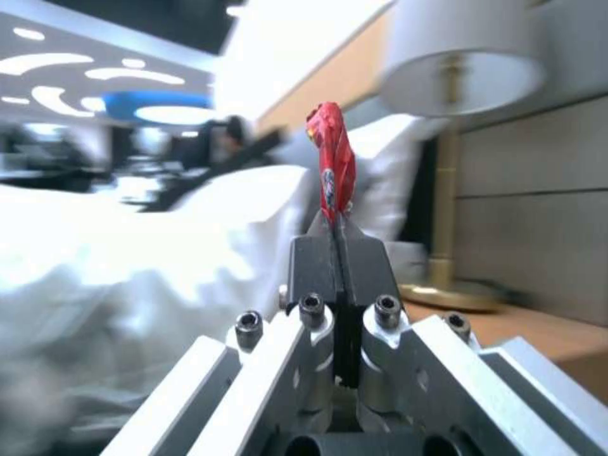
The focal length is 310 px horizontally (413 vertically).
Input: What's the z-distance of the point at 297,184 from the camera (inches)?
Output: about 21.7 in
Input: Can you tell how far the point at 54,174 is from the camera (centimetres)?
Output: about 94.4 cm
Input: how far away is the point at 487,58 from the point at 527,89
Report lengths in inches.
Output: about 3.5 in
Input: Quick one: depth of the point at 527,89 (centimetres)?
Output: about 59.3 cm
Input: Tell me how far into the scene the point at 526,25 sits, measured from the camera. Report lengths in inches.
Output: about 20.4 in
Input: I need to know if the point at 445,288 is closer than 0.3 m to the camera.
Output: no
